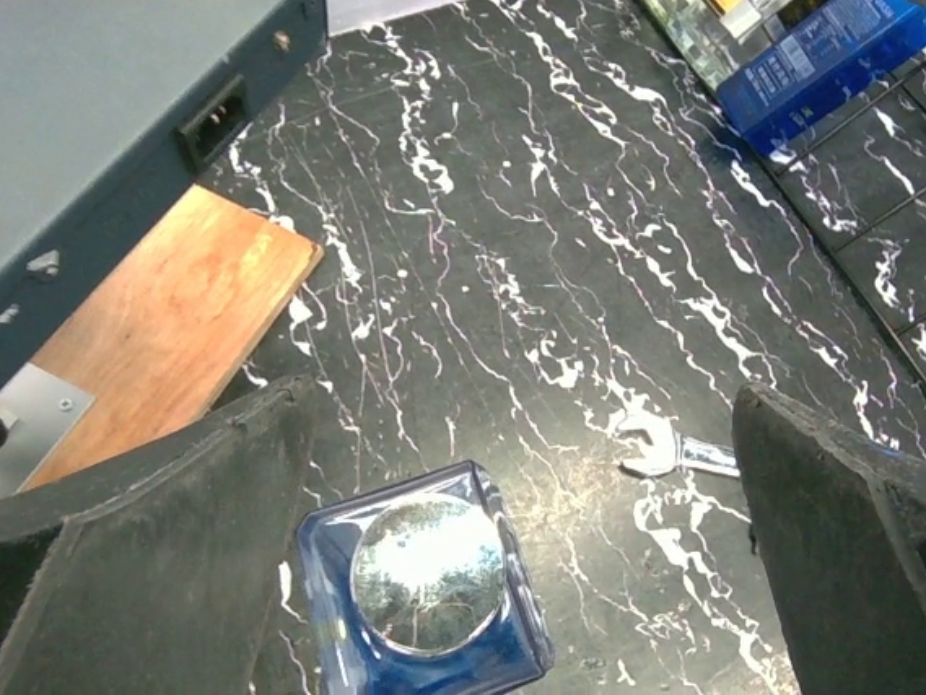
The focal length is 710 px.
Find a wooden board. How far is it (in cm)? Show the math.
Location: (155, 344)
Endpoints: (31, 480), (268, 223)
Size in the image = √((268 − 31)² + (480 − 223)²) = 350 px
Physical size ≈ 22.5 cm
Depth = focal length × physical size ÷ size in the image = 710 × 22.5 ÷ 350 = 45.6 cm
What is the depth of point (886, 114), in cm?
68.0
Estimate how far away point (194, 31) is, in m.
0.226
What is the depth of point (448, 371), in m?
0.503
